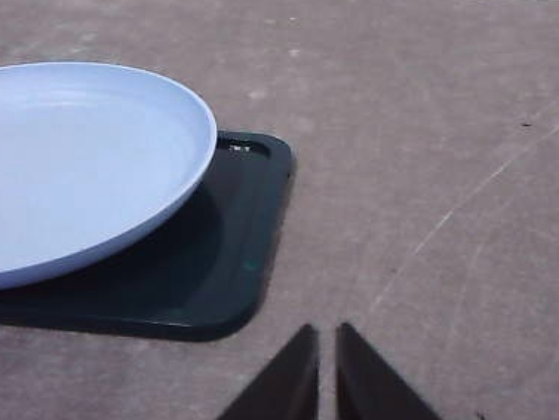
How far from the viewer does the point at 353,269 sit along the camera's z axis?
32.2 cm

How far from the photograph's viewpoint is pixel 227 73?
49.9cm

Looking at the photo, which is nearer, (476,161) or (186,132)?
(186,132)

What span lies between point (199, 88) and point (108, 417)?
10.94 inches

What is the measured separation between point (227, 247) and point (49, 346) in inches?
3.52

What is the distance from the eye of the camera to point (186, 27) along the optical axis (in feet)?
1.880

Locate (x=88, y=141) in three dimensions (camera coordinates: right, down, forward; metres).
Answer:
(-0.109, -0.039, 0.390)

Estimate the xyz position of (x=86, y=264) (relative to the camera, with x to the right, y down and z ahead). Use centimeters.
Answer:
(-8.0, 2.3, 28.8)

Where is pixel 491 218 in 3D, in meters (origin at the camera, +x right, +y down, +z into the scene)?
(0.115, 0.005, 0.357)

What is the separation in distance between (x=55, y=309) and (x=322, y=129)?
8.31 inches

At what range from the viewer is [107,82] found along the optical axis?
1.365 feet

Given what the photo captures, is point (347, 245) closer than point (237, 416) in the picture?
No

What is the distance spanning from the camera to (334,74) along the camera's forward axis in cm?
50.5

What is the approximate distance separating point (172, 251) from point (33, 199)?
0.083m

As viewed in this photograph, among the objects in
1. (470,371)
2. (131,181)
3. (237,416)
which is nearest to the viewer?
(237,416)

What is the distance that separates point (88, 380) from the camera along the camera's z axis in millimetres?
267

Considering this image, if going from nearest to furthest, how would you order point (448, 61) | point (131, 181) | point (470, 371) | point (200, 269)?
point (470, 371) → point (200, 269) → point (131, 181) → point (448, 61)

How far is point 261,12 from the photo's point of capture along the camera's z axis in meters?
0.608

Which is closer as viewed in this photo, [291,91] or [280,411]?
[280,411]

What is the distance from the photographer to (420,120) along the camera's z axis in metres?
0.448

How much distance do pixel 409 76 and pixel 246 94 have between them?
0.130 meters

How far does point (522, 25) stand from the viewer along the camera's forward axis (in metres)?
0.605

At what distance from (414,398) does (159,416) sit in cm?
17.8
